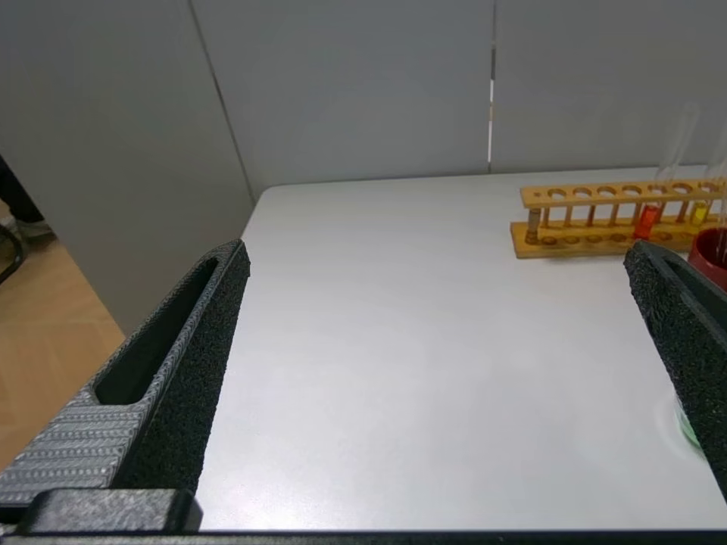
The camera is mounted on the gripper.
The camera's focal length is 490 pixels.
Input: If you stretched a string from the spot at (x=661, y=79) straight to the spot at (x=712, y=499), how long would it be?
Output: Around 55.9 cm.
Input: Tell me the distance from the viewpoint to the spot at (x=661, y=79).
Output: The camera is 65.6 cm from the spot at (x=661, y=79).
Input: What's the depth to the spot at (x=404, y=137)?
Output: 77.1 cm, roughly.
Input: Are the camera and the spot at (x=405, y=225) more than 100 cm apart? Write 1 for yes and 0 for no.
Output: 0
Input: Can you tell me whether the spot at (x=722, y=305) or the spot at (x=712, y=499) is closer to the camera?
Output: Going with the spot at (x=722, y=305).
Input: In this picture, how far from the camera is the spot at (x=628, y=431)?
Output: Around 42.2 cm.
